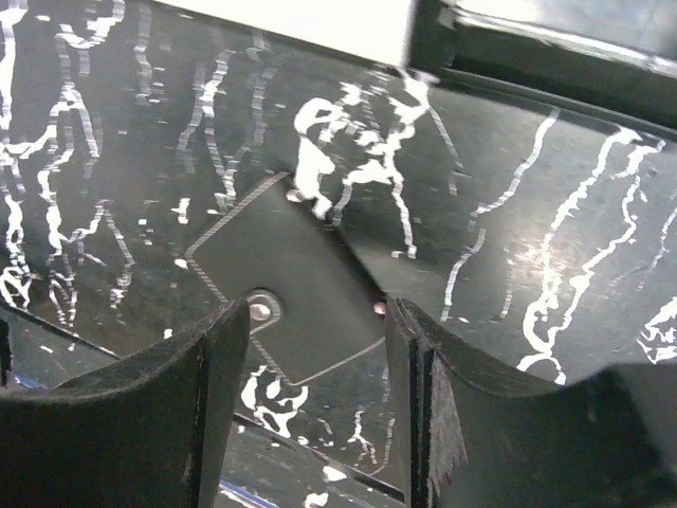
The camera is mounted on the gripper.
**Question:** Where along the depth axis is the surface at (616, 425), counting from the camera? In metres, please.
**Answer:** The depth is 0.038 metres.

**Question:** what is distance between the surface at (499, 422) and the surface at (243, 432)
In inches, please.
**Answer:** They're about 10.9 inches apart.

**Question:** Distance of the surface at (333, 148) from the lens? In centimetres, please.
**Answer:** Around 20.6 centimetres.

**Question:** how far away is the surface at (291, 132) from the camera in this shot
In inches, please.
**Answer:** 8.2 inches.

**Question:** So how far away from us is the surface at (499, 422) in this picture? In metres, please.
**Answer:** It's about 0.056 metres away.

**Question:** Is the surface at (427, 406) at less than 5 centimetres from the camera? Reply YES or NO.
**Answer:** NO

